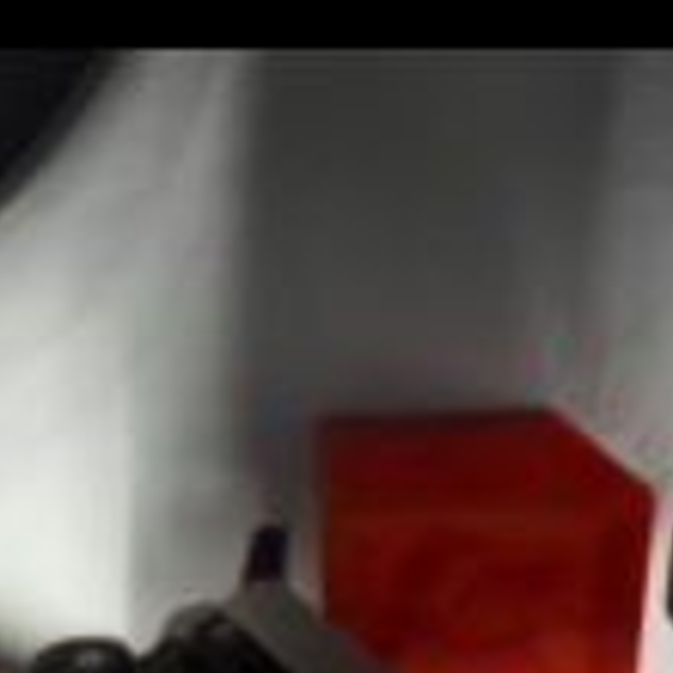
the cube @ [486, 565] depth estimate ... 121 millimetres
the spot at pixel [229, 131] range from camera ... 157 millimetres
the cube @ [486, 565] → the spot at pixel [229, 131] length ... 99 millimetres
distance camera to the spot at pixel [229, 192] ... 159 millimetres
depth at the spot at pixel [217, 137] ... 157 millimetres
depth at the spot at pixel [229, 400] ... 166 millimetres
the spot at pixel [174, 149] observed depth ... 158 millimetres
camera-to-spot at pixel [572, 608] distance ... 126 millimetres
